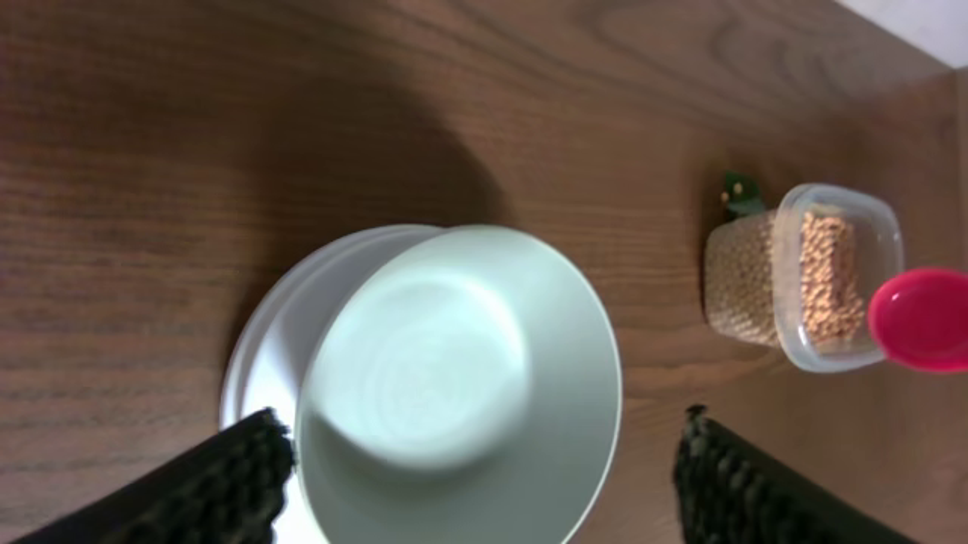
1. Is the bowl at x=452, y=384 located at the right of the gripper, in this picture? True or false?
False.
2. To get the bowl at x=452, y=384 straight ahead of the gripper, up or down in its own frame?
Down.
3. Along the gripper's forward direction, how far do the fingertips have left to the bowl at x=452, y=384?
8.9cm.
